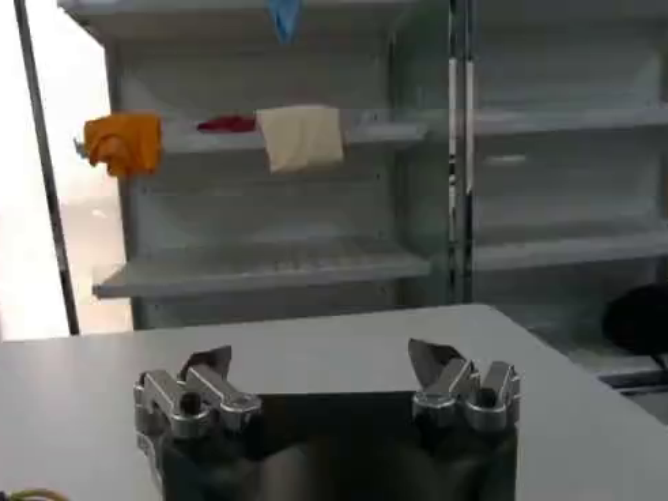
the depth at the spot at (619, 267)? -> 1.67 metres or so.
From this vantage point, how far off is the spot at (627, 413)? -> It's 0.39 metres away.
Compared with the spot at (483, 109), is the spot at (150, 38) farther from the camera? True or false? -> False.
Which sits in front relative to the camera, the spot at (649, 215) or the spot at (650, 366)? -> The spot at (650, 366) is in front.
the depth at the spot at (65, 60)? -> It's roughly 1.58 metres from the lens.
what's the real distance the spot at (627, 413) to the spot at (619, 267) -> Roughly 1.50 metres.
